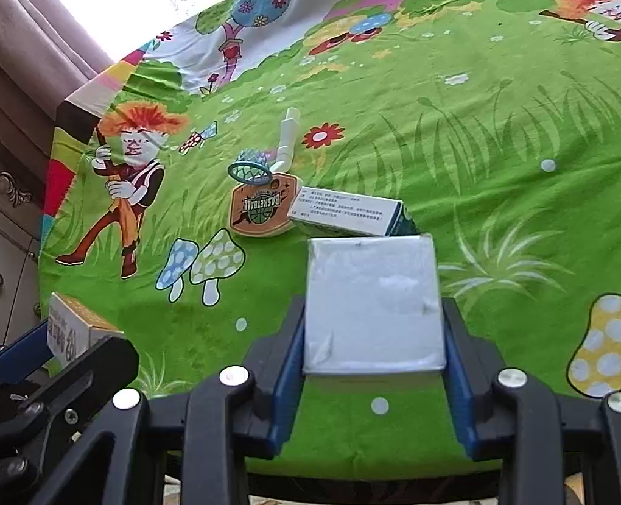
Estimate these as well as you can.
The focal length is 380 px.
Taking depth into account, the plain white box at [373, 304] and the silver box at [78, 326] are 5 in apart.
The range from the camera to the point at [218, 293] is 11 in.
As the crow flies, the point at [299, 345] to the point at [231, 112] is 15 in.
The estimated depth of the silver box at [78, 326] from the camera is 5 in.
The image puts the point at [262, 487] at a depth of 8 in.
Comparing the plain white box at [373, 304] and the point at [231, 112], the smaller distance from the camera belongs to the plain white box at [373, 304].
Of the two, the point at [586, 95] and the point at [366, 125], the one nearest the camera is the point at [586, 95].
